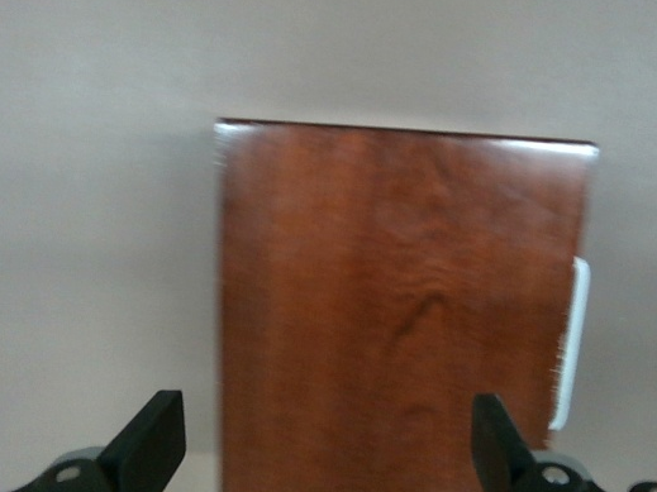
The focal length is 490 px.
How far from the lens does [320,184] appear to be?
1.110 feet

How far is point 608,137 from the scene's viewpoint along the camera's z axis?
1.717 feet

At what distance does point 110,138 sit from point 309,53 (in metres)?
0.237

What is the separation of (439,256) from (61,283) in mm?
460

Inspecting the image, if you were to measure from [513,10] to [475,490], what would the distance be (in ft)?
1.525

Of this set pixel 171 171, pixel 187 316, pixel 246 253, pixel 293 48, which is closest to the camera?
pixel 246 253

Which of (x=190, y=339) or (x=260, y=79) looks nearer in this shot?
(x=260, y=79)

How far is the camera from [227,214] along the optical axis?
0.346m

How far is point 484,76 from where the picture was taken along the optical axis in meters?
0.516

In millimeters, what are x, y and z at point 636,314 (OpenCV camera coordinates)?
(368, 82, 564)

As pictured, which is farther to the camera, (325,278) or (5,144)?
(5,144)

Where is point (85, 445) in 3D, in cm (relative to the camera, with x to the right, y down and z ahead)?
(-30.2, 24.9, 63.2)

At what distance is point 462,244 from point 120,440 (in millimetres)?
268

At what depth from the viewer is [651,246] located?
54.6cm

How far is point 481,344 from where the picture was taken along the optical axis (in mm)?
359

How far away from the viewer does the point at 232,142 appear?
0.336 m

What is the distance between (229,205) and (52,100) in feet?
1.088

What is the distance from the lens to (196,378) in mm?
606

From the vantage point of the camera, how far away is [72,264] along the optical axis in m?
0.582

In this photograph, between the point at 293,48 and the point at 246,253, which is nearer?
the point at 246,253

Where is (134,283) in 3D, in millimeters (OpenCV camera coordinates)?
(-224, 44, 584)

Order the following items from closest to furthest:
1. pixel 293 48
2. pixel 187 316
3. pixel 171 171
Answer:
pixel 293 48 < pixel 171 171 < pixel 187 316

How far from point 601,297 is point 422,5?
39.2 centimetres
